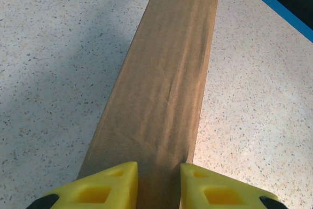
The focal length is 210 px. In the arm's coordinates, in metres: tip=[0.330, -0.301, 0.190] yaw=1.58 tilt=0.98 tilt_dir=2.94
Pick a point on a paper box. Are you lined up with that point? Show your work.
Paper box: at (166, 87)
Going straight down, the gripper lands at: (153, 176)
Error right in the image ≈ 0.007 m
Error up in the image ≈ 0.051 m
Image right, in the arm's axes = (cos(yaw), sin(yaw)) = (cos(1.58), sin(1.58)) = (-0.009, 1.000)
Image up, in the arm's axes = (-sin(yaw), cos(yaw)) = (-1.000, -0.009)
Move = error right * image right + error up * image up = 0.007 * (-0.009, 1.000) + 0.051 * (-1.000, -0.009) = (-0.051, 0.007) m
Goal = tip + move = (0.330, -0.301) + (-0.051, 0.007) = (0.279, -0.294) m
Distance to move = sqrt((-0.051)^2 + 0.007^2) = 0.051 m
Lined up (within 0.02 m)? 0.051 >= 0.02, so no
